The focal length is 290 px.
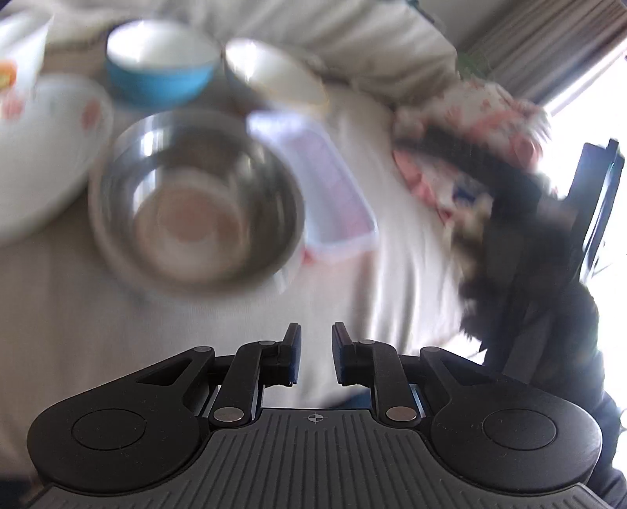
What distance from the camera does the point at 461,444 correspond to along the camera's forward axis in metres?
0.046

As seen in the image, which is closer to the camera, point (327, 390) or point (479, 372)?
point (479, 372)

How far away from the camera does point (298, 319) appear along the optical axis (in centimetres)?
26.4

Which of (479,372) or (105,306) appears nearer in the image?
(479,372)

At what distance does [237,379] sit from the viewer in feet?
0.245

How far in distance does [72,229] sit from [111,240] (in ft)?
0.200

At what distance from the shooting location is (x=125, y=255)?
17.1 centimetres

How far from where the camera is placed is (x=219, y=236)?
9.83 inches

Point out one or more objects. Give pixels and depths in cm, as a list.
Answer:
- white tray [333,188]: 34.5 cm
- steel bowl [196,200]: 25.0 cm

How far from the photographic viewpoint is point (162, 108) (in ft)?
0.835

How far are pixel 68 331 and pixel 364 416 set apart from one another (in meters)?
0.205

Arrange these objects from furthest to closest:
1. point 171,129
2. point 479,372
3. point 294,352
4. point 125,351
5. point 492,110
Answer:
point 492,110 → point 171,129 → point 125,351 → point 294,352 → point 479,372

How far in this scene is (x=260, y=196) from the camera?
0.842 feet

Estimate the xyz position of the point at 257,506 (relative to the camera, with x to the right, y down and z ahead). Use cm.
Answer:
(-0.9, 4.1, 3.5)

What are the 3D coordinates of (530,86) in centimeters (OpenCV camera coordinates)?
(70.9, -56.4, 64.4)

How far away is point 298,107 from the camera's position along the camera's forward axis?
29.8 centimetres

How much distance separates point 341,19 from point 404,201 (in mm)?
418

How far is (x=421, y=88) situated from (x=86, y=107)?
770mm
